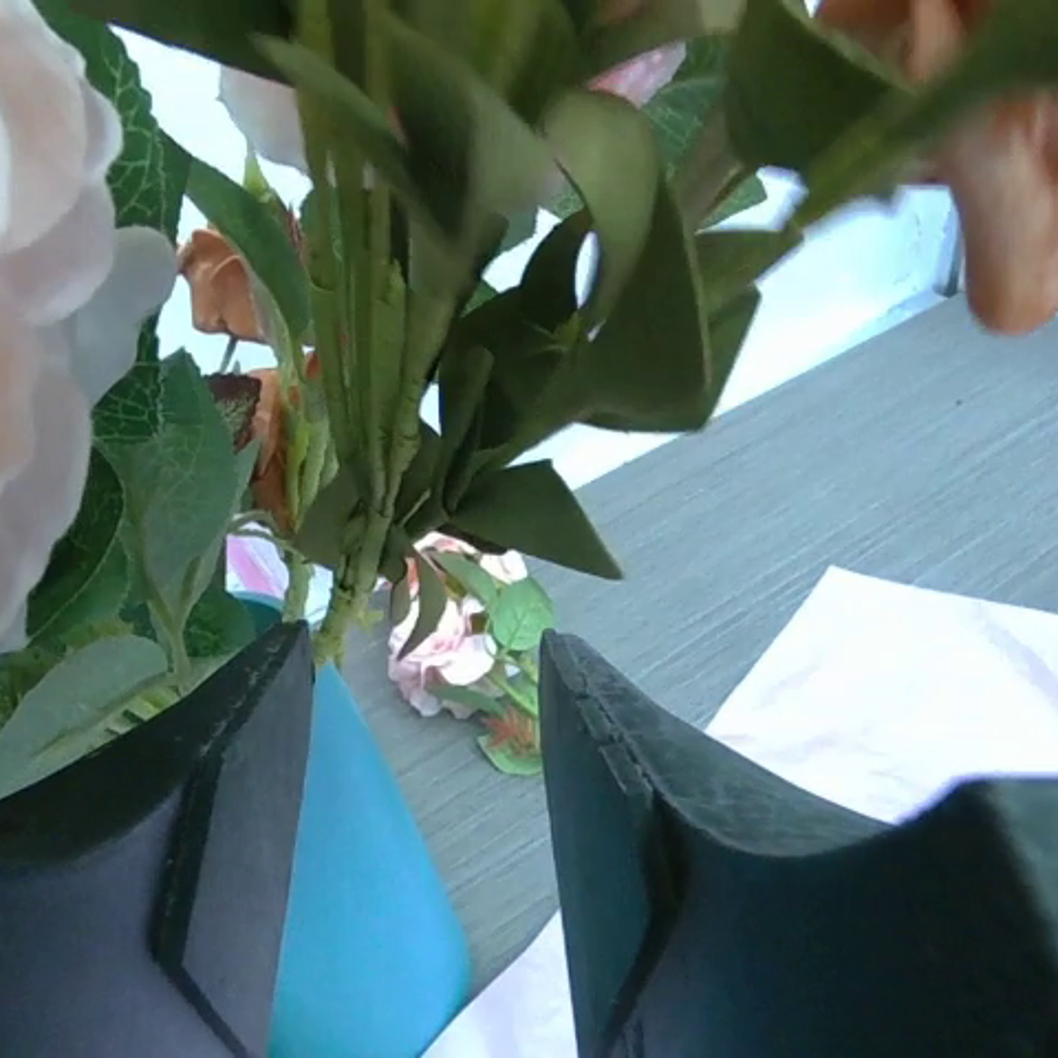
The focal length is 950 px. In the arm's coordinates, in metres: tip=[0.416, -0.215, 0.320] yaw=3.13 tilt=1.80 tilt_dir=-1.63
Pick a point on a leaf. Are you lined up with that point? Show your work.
Leaf: at (499, 508)
Where the gripper would land if it went straight down: (418, 648)
Offset right in the picture ≈ 0.016 m
Offset up in the picture ≈ 0.007 m
Picture right, in the arm's axes = (cos(yaw), sin(yaw)) = (cos(3.13), sin(3.13)) = (-1.000, 0.012)
Picture up, in the arm's axes = (-sin(yaw), cos(yaw)) = (-0.012, -1.000)
Move = offset right × picture right + offset up × picture up = 0.016 × (-1.000, 0.012) + 0.007 × (-0.012, -1.000) = (-0.016, -0.007) m
Target = tip + move = (0.416, -0.215) + (-0.016, -0.007) = (0.400, -0.222) m
Length of the move = √((-0.016)² + (-0.007)²) = 0.017 m
Lined up (within 0.02 m)? 0.017 < 0.02, so yes
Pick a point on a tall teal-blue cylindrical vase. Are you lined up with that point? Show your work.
Tall teal-blue cylindrical vase: at (378, 953)
Where the gripper would land if it went straight down: (418, 648)
Offset right in the picture ≈ -0.056 m
Offset up in the picture ≈ 0.071 m, ignoring height (the point only appears below the landing spot because of the viewpoint)
Picture right, in the arm's axes = (cos(yaw), sin(yaw)) = (cos(3.13), sin(3.13)) = (-1.000, 0.012)
Picture up, in the arm's axes = (-sin(yaw), cos(yaw)) = (-0.012, -1.000)
Move = offset right × picture right + offset up × picture up = -0.056 × (-1.000, 0.012) + 0.071 × (-0.012, -1.000) = (0.055, -0.072) m
Target = tip + move = (0.416, -0.215) + (0.055, -0.072) = (0.471, -0.287) m
Length of the move = √(0.055² + (-0.072)²) = 0.091 m
Lined up (within 0.02 m)? 0.091 ≥ 0.02, so no
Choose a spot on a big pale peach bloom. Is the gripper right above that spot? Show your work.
Big pale peach bloom: at (1039, 247)
Where the gripper would land if it went straight down: (418, 648)
Offset right in the picture ≈ 0.093 m
Offset up in the picture ≈ 0.015 m
Picture right, in the arm's axes = (cos(yaw), sin(yaw)) = (cos(3.13), sin(3.13)) = (-1.000, 0.012)
Picture up, in the arm's axes = (-sin(yaw), cos(yaw)) = (-0.012, -1.000)
Move = offset right × picture right + offset up × picture up = 0.093 × (-1.000, 0.012) + 0.015 × (-0.012, -1.000) = (-0.093, -0.014) m
Target = tip + move = (0.416, -0.215) + (-0.093, -0.014) = (0.323, -0.229) m
Length of the move = √((-0.093)² + (-0.014)²) = 0.094 m
Lined up (within 0.02 m)? 0.094 ≥ 0.02, so no
